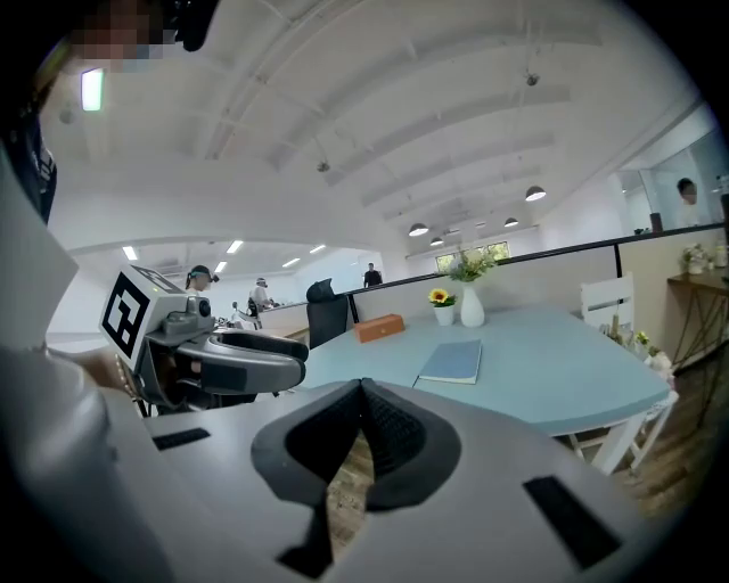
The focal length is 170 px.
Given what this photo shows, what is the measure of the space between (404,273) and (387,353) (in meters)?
5.757

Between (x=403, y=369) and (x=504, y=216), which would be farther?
(x=504, y=216)

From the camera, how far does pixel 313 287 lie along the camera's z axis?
1.423 m

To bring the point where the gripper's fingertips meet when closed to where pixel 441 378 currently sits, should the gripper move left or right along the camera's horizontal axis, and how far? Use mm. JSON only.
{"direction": "right", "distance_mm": 203}

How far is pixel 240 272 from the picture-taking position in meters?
4.582

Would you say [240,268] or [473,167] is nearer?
[473,167]

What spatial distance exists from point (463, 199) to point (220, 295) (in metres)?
7.968

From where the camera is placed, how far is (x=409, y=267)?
631.3cm

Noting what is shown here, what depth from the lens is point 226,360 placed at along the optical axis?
9.6 cm

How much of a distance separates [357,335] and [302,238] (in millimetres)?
2836

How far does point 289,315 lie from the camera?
1.831m

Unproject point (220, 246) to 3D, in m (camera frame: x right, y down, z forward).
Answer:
(-3.667, -1.249, 3.603)

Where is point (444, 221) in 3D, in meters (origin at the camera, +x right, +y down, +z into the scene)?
(3.004, -2.700, 5.690)

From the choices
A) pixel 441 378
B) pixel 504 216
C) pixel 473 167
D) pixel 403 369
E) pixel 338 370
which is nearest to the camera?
pixel 441 378

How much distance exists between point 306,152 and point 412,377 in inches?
142.32

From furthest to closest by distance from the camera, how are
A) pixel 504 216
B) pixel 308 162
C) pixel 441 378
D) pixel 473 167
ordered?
pixel 504 216 > pixel 473 167 > pixel 308 162 > pixel 441 378

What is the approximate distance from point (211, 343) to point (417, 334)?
2.581 feet

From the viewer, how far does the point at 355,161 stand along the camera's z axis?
307.1 cm

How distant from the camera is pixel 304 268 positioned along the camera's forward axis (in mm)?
5701

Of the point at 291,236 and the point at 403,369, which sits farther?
the point at 291,236

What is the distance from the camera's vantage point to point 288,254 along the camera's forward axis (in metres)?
5.177

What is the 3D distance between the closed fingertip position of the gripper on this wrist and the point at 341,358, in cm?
64.1

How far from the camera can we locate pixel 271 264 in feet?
16.633

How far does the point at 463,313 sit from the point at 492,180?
18.554 ft

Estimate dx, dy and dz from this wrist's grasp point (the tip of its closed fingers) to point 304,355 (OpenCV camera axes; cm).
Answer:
(-5.5, 1.2, 6.7)

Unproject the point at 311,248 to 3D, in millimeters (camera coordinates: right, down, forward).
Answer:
(-1676, -1506, 5387)

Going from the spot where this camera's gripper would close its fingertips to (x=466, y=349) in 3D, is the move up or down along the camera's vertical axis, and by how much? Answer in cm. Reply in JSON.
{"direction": "down", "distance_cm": 11.8}
